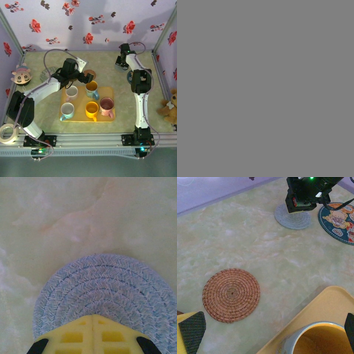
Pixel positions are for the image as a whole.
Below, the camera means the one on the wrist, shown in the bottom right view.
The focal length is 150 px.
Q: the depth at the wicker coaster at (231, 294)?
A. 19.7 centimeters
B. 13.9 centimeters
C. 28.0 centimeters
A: C
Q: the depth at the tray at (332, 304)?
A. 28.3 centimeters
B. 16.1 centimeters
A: A
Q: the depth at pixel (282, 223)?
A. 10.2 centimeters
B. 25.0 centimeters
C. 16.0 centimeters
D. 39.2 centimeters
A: D
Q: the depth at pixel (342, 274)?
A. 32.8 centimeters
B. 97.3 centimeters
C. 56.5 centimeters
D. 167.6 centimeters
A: A
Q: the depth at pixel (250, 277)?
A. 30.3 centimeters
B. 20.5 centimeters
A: A
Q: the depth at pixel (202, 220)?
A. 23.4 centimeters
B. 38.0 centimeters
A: B
